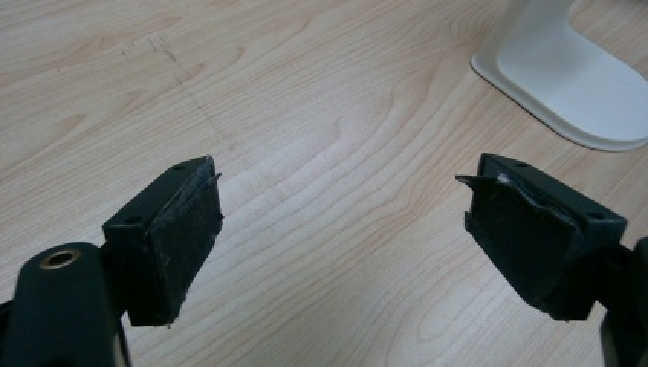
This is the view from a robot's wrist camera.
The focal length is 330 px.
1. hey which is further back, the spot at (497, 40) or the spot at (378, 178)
the spot at (497, 40)
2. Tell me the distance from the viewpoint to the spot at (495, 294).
176 mm
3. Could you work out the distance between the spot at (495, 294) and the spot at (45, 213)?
244 mm
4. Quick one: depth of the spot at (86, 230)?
172 mm
